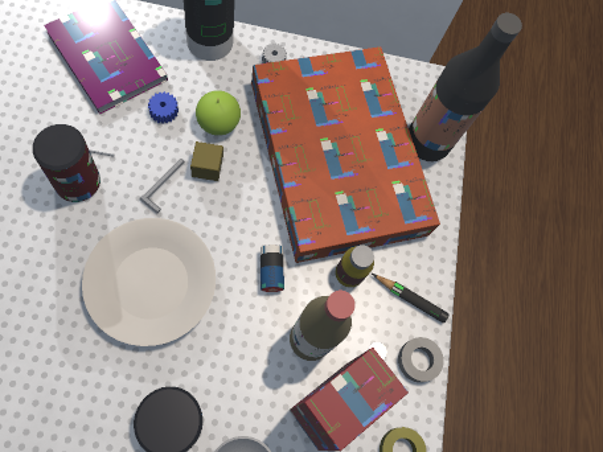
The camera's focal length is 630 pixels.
Operator: Please verify whether the lens is less than 200 centimetres from point (94, 120). (yes/no)
Robot: Yes
Operator: I need to know: is the hex key located at (158, 185) over 40 centimetres from the camera? (yes/no)
Robot: Yes
Operator: If I'm looking through this camera, how far away is the box located at (341, 153)? Tell me briefly.
Robot: 91.4 centimetres from the camera.
Operator: Check: the cube located at (206, 161) nearer than 200 centimetres to camera? (yes/no)
Robot: Yes
Operator: Estimate depth: point (335, 251). Tell me briefly.
Robot: The depth is 90.2 centimetres.
